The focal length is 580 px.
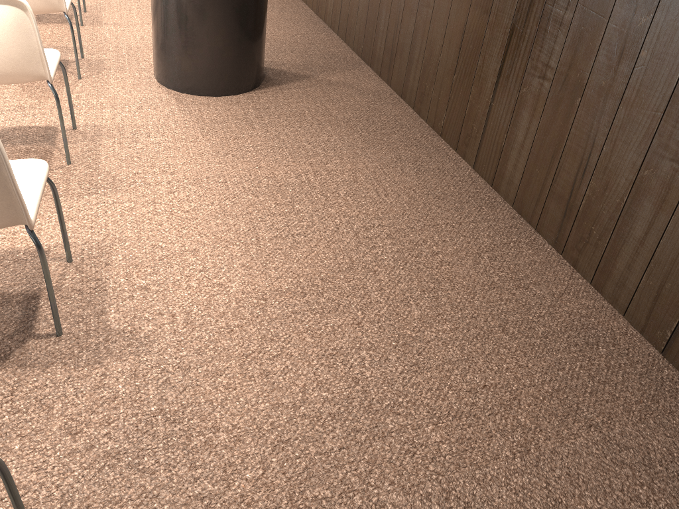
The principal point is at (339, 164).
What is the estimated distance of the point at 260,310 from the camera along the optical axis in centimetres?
230

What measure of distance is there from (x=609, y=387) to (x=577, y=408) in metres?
0.19

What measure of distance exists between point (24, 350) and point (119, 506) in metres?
0.70

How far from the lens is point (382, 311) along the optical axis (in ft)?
7.82

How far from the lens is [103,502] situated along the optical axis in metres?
1.60

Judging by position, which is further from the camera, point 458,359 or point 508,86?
point 508,86

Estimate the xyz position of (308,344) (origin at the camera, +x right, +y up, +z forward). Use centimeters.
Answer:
(-12, -67, 218)

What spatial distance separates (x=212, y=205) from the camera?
2.90m

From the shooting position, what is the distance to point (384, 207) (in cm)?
306

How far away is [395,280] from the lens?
2561 millimetres

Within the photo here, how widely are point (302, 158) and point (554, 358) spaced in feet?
5.76

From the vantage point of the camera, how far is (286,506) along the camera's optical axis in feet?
5.41

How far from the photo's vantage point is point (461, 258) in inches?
109

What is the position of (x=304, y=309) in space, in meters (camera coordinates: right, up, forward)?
(-0.14, -0.58, 2.34)

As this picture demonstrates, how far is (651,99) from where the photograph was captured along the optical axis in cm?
233

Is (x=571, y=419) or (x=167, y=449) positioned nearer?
(x=167, y=449)

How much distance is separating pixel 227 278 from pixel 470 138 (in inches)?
71.5

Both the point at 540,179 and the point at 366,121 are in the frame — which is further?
the point at 366,121

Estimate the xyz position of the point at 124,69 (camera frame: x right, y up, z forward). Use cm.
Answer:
(-158, 69, 425)

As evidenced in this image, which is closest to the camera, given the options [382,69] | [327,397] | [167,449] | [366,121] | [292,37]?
[167,449]

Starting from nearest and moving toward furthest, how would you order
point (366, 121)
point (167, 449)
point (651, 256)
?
point (167, 449) < point (651, 256) < point (366, 121)

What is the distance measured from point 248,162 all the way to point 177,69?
1082 millimetres

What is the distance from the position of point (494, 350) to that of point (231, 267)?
3.71 feet
